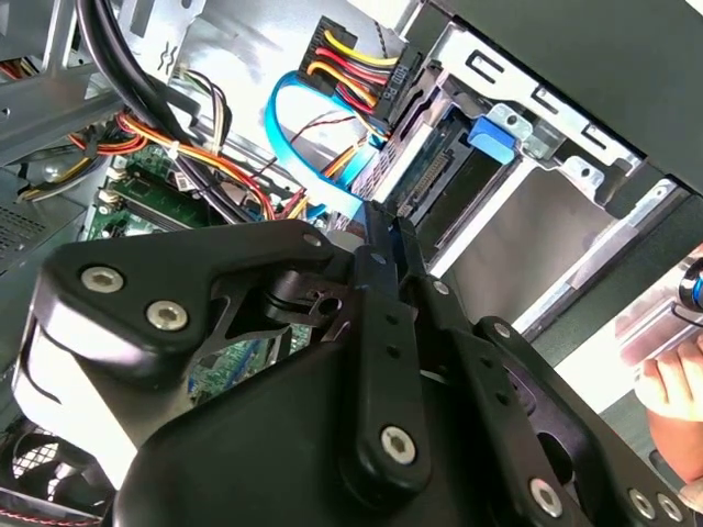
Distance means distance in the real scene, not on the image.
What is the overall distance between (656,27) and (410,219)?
97 millimetres

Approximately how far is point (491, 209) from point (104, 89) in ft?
0.759

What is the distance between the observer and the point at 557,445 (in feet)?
0.319

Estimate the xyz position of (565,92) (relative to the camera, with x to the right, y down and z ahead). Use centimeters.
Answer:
(6.6, -5.1, 13.2)

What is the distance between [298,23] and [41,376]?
0.870 ft

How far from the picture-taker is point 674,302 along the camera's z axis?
1.225ft

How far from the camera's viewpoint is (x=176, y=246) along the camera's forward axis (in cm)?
8.7

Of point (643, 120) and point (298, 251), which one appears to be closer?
point (298, 251)

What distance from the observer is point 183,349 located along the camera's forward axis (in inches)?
2.67

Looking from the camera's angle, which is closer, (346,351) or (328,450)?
(328,450)

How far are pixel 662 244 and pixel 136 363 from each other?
0.569 feet

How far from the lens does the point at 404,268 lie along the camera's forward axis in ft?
0.437

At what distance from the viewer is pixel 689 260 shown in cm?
35.0

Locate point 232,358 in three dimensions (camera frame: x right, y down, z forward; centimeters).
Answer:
(-11.2, 9.3, 41.2)

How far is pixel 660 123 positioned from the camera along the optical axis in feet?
0.442

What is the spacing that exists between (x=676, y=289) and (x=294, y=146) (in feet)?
1.102

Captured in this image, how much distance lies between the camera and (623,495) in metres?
0.077

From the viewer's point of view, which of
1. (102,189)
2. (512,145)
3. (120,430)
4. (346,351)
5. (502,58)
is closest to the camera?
(120,430)

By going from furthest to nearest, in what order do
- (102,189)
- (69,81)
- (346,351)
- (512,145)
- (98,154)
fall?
(102,189), (98,154), (69,81), (512,145), (346,351)

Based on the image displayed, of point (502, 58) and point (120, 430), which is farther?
point (502, 58)

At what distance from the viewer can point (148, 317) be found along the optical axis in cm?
6.9

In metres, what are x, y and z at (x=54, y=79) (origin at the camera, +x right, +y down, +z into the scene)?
(-0.136, -0.084, 0.198)

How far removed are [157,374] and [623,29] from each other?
0.147 m
